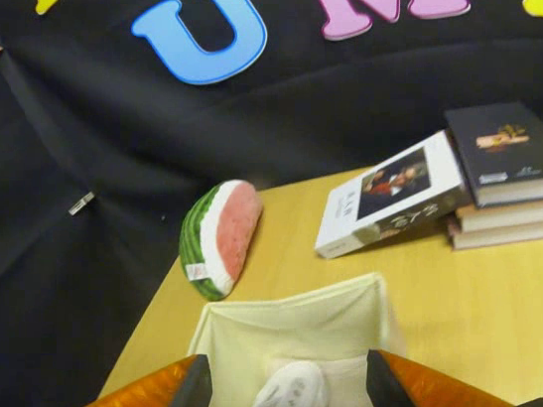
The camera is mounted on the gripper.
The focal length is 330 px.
<question>Quick one: the watermelon-slice plush wider than 300 millimetres?
Options: No | Yes</question>
<answer>No</answer>
<question>The watermelon-slice plush doesn't move. Which way, right or left, does the box near (x=321, y=326) need to travel in the image to reach it?
Options: right | left</question>
<answer>left</answer>
<question>Tell me whether the box near (x=321, y=326) needs to go down or up in the image to reach the watermelon-slice plush.
Options: up | down</question>
<answer>up</answer>
<question>For the watermelon-slice plush to reach the box near (x=321, y=326), which depth direction relative to the camera is needed: farther or closer?
Options: farther | closer</question>
<answer>closer</answer>
